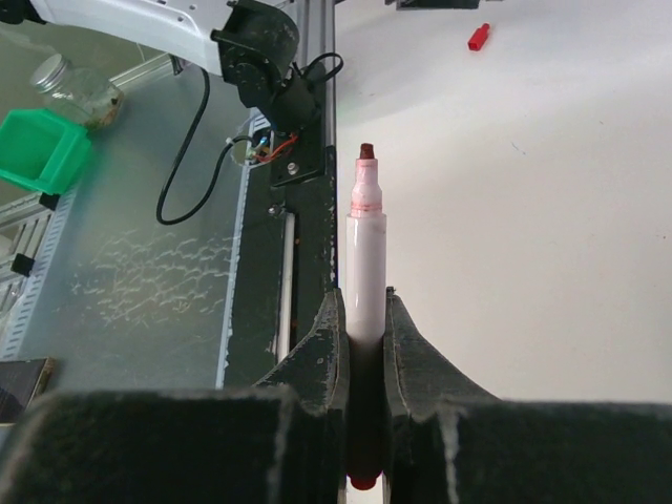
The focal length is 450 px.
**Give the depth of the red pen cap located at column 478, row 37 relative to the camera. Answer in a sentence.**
The camera is 50.4 cm from the red pen cap located at column 478, row 37.

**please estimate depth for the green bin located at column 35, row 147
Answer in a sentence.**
The green bin located at column 35, row 147 sits about 82.4 cm away.

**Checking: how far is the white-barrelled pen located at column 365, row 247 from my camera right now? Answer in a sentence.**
I'd estimate 9.2 cm.

